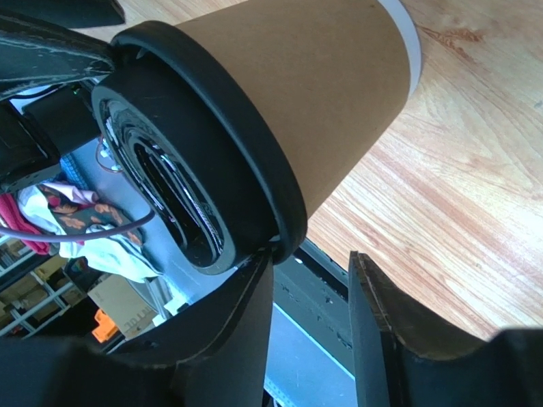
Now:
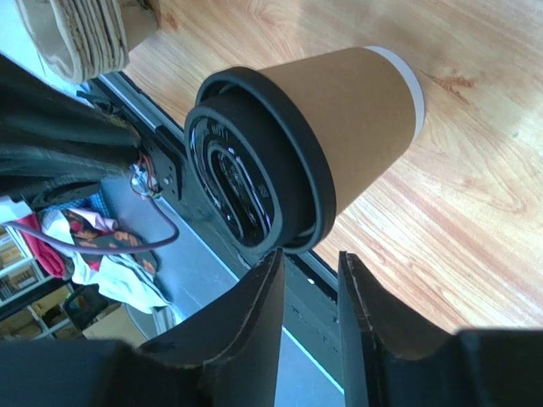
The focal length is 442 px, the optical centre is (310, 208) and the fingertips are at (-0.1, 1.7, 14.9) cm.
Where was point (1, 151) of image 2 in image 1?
out of view
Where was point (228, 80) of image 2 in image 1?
[138, 44]
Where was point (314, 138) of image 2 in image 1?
[264, 127]
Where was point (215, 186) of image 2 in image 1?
[149, 185]
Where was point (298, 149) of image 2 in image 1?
[242, 146]
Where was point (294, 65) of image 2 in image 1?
[231, 14]
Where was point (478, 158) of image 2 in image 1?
[488, 132]
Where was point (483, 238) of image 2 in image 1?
[493, 226]
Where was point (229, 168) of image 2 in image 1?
[159, 166]
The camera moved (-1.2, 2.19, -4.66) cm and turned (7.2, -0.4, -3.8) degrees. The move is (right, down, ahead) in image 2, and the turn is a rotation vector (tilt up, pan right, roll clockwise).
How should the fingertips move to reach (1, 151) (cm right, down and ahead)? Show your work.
In image 1: out of view, so can't triangulate
Depth ≈ 18.3 cm
Right of the camera ≈ -13.0 cm
Down from the camera ≈ -2.4 cm
From the fingertips = (right, down, depth) − fingertips = (-13.0, -2.4, 18.3) − (-0.1, 1.7, 14.9) = (-12.9, -4.1, 3.4) cm
Would closing now pinch that exact spot? no
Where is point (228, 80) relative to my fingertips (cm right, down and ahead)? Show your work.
In image 1: (138, 44)
Lens distortion: small
Corrected for the turn = (138, 44) rotated by (-7.2, 0.4, 3.8) degrees = (157, 95)
Disparity in x = 157 − 228 = -71 px
Pixels from centre = 157 − 310 = -153 px
Depth = (focal length × move right − pixels from centre × move ahead) ÷ disparity = (442 × (-1.2) − (-153) × (-4.66)) ÷ (-71) = (-530.4 − 712.98) ÷ (-71) = -1243.38 ÷ (-71) = 17.5 cm
Right of the camera = (x − centre x) × depth ÷ focal length = (228 − 310) × 17.5 ÷ 442 = -3.2 cm
Down from the camera = (y − centre y) × depth ÷ focal length = (80 − 208) × 17.5 ÷ 442 = -5.1 cm
From the fingertips = (right, down, depth) − fingertips = (-3.2, -5.1, 17.5) − (-0.1, 1.7, 14.9) = (-3.1, -6.8, 2.6) cm
Would closing now pinch that exact spot? no
